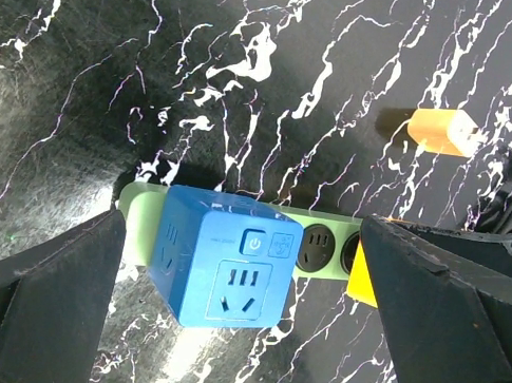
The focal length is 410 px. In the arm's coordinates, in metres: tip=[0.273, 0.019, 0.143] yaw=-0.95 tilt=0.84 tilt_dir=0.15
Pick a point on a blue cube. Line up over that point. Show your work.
Blue cube: at (227, 247)
Spot straight below the gripper: (179, 190)
Error right in the image ≈ 0.014 m
Error up in the image ≈ -0.023 m
Image right, in the arm's axes = (cos(yaw), sin(yaw)) = (cos(-0.95), sin(-0.95)) = (0.582, -0.813)
Image up, in the arm's axes = (-sin(yaw), cos(yaw)) = (0.813, 0.582)
Move = error right × image right + error up × image up = 0.014 × (0.582, -0.813) + (-0.023) × (0.813, 0.582) = (-0.011, -0.025) m
Target = tip + move = (0.273, 0.019) + (-0.011, -0.025) = (0.262, -0.006) m
Distance to move = √((-0.011)² + (-0.025)²) = 0.027 m
Lined up before moving (within 0.02 m)? 0.027 ≥ 0.02, so no
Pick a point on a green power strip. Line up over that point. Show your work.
Green power strip: at (143, 199)
Spot straight below the gripper: (179, 190)
Error right in the image ≈ -0.012 m
Error up in the image ≈ -0.010 m
Image right, in the arm's axes = (cos(yaw), sin(yaw)) = (cos(-0.95), sin(-0.95)) = (0.582, -0.813)
Image up, in the arm's axes = (-sin(yaw), cos(yaw)) = (0.813, 0.582)
Move = error right × image right + error up × image up = -0.012 × (0.582, -0.813) + (-0.010) × (0.813, 0.582) = (-0.015, 0.004) m
Target = tip + move = (0.273, 0.019) + (-0.015, 0.004) = (0.258, 0.023) m
Distance to move = √((-0.015)² + 0.004²) = 0.016 m
Lined up before moving (within 0.02 m)? 0.016 < 0.02, so yes
